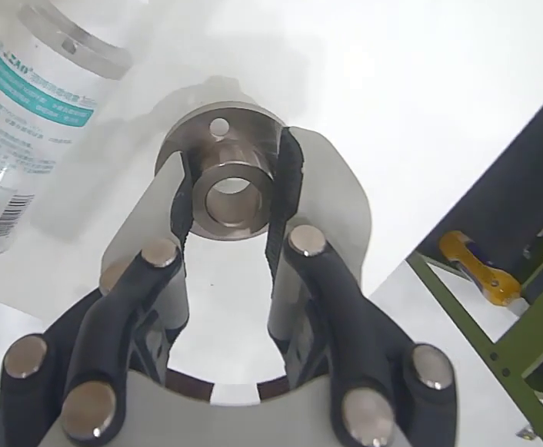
depth from camera for the white spray bottle at pixel (27, 98)
(in inches) Return JSON.
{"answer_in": 3.9}
What is the distance between the camera and the surface at (430, 322) (inches)? Return JSON.
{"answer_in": 47.2}
Estimate how far from the lens the surface at (382, 325) is. (in inches) Return JSON.
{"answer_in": 3.2}
